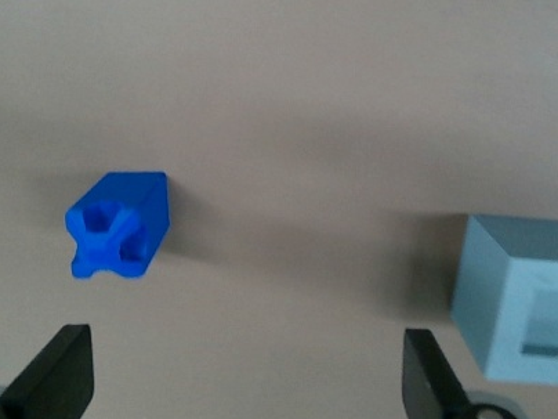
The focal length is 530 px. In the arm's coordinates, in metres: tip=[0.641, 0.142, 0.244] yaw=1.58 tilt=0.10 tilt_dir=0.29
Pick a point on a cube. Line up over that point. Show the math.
Cube: pixel (547, 296)
Going straight down, the gripper lands at: (269, 141)
Error right in the picture ≈ 0.183 m
Error up in the picture ≈ -0.096 m
Picture right, in the arm's axes = (cos(yaw), sin(yaw)) = (cos(1.58), sin(1.58)) = (-0.009, 1.000)
Picture up, in the arm's axes = (-sin(yaw), cos(yaw)) = (-1.000, -0.009)
Move = error right * picture right + error up * picture up = 0.183 * (-0.009, 1.000) + (-0.096) * (-1.000, -0.009) = (0.094, 0.184) m
New position = tip + move = (0.641, 0.142) + (0.094, 0.184) = (0.735, 0.326) m
Distance to move = sqrt(0.094^2 + 0.184^2) = 0.207 m
Lined up before the move (within 0.02 m)? 0.207 >= 0.02, so no
